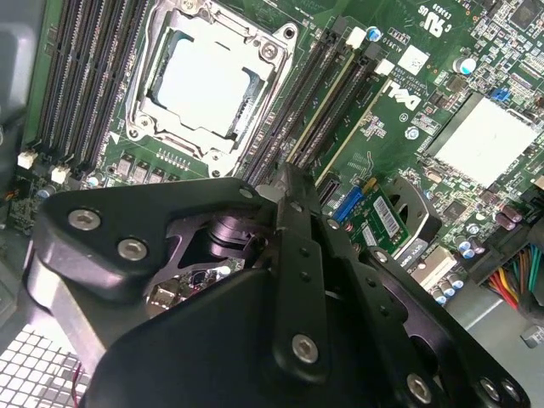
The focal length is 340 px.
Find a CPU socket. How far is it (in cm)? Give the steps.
Location: (212, 71)
Edge pixels: (136, 68), (270, 104)
Size in the image = √((270 − 136)² + (104 − 68)²) = 139 px
Real size ≈ 7.7 cm
Distance = focal length × real size ÷ size in the image = 340 × 7.7 ÷ 139 = 18.8 cm
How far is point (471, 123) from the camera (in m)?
0.189
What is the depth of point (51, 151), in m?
0.209
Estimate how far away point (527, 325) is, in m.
0.209
